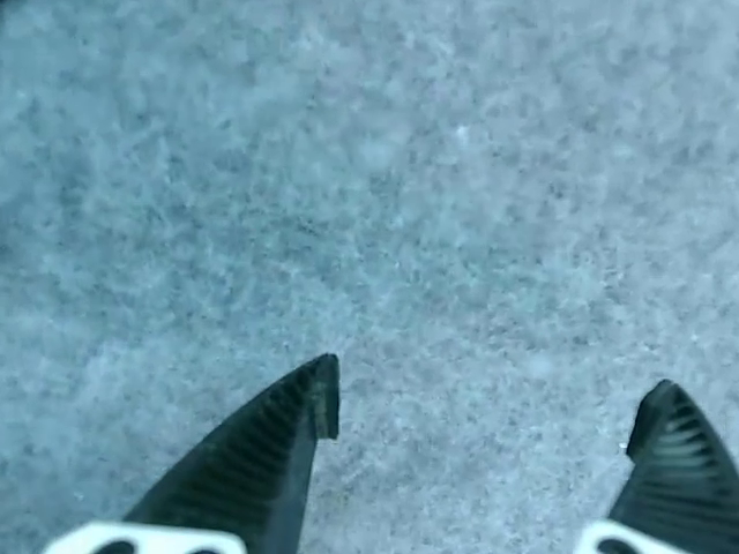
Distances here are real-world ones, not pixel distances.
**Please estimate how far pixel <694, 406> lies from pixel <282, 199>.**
9.7 centimetres

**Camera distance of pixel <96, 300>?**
12.0 centimetres

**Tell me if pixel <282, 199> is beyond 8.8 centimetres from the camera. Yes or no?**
yes

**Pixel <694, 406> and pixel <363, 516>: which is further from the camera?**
pixel <363, 516>

